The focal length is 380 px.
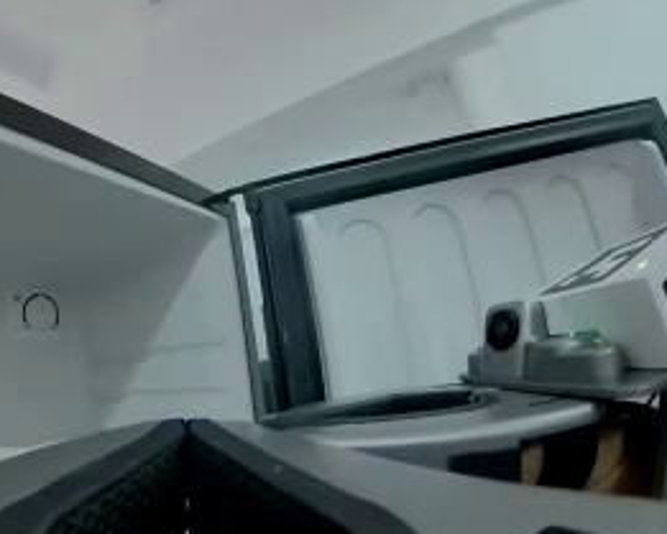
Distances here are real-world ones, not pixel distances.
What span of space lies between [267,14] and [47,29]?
82.61 inches

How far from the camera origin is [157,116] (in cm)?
275.0

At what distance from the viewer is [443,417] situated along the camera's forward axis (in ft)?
0.39

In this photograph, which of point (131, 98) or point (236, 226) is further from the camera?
point (131, 98)

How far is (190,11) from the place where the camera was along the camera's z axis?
2.76 m

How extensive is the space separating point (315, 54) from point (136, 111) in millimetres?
1564

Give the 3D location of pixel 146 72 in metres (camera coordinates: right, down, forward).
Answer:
(-1.517, -1.716, 2.812)

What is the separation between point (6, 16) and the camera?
212.1 centimetres

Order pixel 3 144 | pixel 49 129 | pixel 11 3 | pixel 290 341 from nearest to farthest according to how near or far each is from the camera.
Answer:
pixel 3 144 → pixel 49 129 → pixel 290 341 → pixel 11 3

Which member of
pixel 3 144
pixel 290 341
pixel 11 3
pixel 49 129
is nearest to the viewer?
pixel 3 144

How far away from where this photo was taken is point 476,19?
2.15 meters

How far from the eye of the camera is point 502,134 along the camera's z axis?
0.37 m

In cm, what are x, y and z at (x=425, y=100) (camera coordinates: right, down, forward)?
(77.1, -126.7, 300.8)

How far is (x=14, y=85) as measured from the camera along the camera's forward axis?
266.6cm

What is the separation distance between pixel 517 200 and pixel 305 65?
254.9 centimetres

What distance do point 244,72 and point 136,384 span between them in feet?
9.25

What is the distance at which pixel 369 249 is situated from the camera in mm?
347

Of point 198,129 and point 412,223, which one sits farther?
point 198,129

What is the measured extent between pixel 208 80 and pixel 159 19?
973 millimetres

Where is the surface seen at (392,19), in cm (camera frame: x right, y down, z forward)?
(47.1, -156.2, 231.8)

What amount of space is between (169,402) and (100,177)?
22.5 centimetres

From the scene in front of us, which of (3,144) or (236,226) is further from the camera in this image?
(236,226)

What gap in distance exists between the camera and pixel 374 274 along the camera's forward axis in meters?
0.34
